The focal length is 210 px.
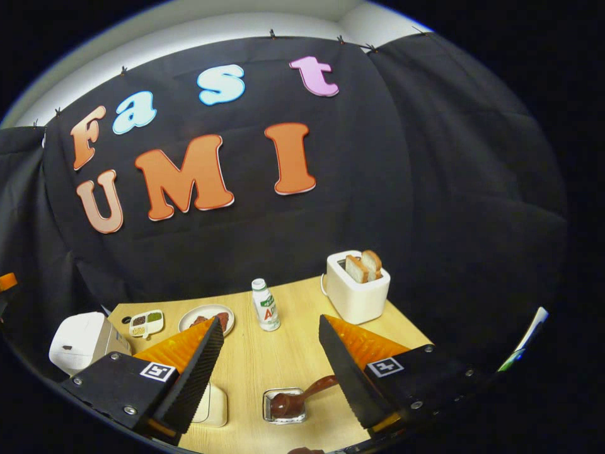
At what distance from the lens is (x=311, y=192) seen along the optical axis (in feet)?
2.498

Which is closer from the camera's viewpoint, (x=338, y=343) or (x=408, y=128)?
(x=338, y=343)

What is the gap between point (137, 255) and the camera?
0.671m

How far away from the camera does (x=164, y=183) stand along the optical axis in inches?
24.32

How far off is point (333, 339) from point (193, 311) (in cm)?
69.0

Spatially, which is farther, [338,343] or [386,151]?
[386,151]

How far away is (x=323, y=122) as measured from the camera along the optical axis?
693mm

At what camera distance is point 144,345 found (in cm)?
40.8

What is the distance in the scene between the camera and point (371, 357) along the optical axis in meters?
0.082

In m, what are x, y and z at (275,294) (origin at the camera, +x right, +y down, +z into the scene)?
(-0.095, 0.292, 0.723)

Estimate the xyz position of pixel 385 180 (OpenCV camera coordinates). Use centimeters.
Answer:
(37.0, -22.7, 81.5)

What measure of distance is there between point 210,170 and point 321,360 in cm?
76.6

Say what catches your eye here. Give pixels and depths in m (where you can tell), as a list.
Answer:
- dark wooden spoon [302,397]
- white toaster [355,292]: 0.466 m
- rice cooker [79,344]
- seasoning tray [146,322]: 0.522 m
- small bottle [265,306]: 0.492 m
- small wire chopstick holder [267,408]

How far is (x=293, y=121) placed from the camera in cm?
66.6

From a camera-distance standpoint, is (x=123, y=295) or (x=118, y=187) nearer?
(x=118, y=187)

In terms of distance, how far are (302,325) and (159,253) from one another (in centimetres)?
66.3

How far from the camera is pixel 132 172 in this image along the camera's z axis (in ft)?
1.850
